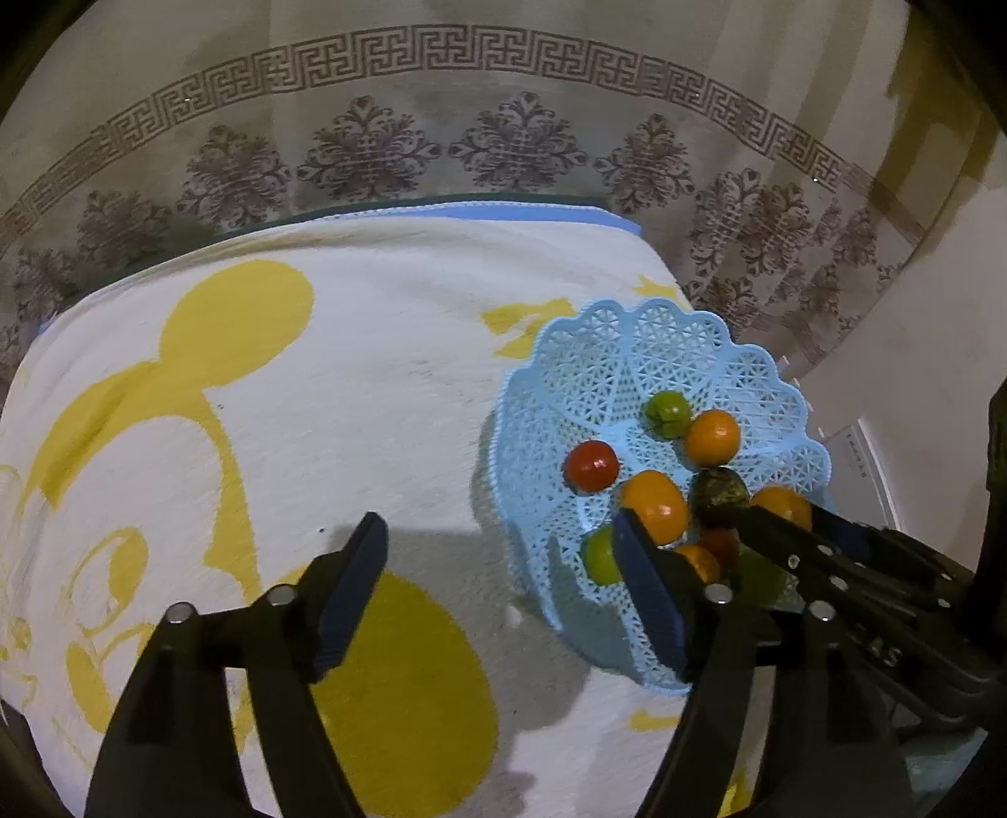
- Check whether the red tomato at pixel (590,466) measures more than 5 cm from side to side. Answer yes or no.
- No.
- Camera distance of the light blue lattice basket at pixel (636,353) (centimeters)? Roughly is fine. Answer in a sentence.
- The camera sees the light blue lattice basket at pixel (636,353) at a depth of 23 cm.
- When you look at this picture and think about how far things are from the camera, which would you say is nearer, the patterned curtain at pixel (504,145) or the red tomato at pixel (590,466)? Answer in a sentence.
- Between the patterned curtain at pixel (504,145) and the red tomato at pixel (590,466), the lens is nearest to the red tomato.
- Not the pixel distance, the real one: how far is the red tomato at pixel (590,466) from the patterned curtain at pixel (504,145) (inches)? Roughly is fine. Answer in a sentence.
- The distance from the red tomato at pixel (590,466) to the patterned curtain at pixel (504,145) is 13 in.
